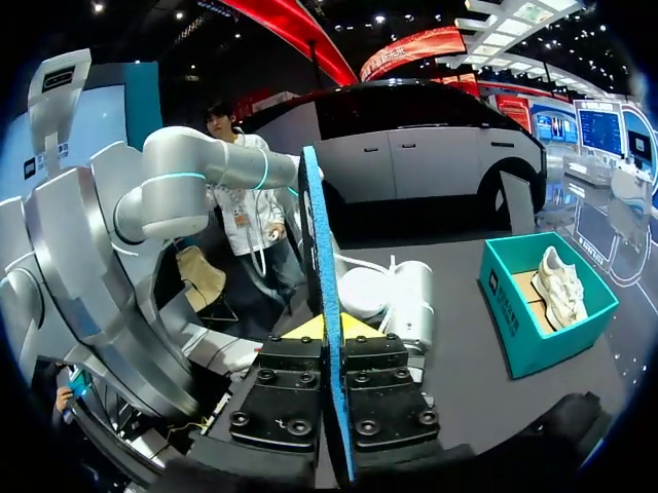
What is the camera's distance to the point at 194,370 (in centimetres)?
62.7

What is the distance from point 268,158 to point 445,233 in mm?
2492

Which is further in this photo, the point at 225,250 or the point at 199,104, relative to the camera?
the point at 199,104

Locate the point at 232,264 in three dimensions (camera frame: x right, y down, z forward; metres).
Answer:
(-1.444, 0.404, 2.888)

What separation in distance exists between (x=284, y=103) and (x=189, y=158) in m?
2.717

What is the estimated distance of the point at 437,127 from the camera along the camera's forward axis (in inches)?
77.88

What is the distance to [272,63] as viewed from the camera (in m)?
4.378

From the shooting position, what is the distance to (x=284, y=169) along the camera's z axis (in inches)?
20.24

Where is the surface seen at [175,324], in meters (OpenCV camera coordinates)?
(-0.858, 0.477, 0.884)

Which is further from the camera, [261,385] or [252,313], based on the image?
[252,313]

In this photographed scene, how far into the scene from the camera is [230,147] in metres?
0.372

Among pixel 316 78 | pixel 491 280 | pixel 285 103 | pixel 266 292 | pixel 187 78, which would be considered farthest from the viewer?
pixel 316 78

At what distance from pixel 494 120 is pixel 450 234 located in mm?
1530

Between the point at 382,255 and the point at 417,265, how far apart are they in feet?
1.400

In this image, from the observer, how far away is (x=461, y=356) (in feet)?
1.209

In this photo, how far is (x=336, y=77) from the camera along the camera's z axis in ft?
14.229

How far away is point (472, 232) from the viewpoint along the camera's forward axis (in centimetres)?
228.7

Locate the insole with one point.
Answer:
(317, 236)
